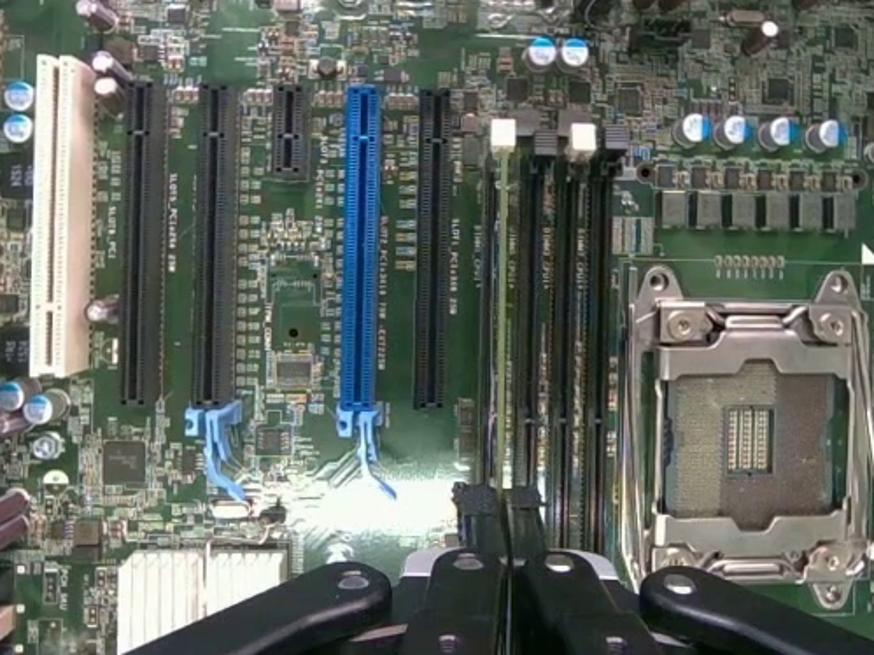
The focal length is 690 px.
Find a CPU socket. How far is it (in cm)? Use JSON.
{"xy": [755, 428], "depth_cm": 20.5}
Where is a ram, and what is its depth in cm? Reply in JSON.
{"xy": [503, 314], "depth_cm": 20.0}
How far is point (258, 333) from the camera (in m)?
0.199
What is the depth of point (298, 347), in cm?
20.0
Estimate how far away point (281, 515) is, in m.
0.199
